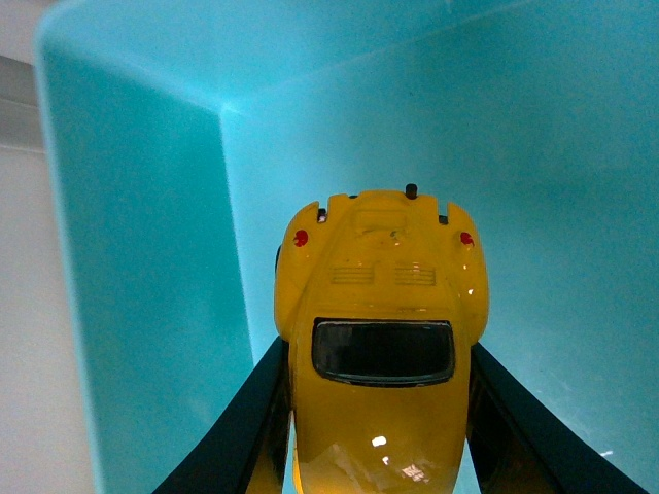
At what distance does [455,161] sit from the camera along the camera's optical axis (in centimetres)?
20.2

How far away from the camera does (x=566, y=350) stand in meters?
0.187

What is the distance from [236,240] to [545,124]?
0.179m

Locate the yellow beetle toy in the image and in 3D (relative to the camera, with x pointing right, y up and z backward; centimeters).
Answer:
(381, 341), at (0.9, -1.6, -7.3)

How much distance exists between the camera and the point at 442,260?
0.256 ft

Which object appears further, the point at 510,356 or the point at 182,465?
the point at 510,356

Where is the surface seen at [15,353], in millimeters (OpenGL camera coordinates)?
(-224, -72, -291)

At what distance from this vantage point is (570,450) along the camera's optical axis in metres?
0.063

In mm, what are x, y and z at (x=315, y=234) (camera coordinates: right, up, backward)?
(-3, 4, -82)

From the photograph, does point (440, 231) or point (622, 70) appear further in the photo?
point (622, 70)

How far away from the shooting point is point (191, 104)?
0.777 feet

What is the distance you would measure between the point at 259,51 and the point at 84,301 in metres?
0.140

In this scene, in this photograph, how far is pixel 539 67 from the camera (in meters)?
0.185

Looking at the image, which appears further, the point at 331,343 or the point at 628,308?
the point at 628,308

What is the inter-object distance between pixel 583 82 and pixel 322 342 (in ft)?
0.585

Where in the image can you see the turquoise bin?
[135, 258]

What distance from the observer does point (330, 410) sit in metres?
0.074

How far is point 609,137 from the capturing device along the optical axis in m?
0.176

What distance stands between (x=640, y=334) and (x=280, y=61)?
211mm
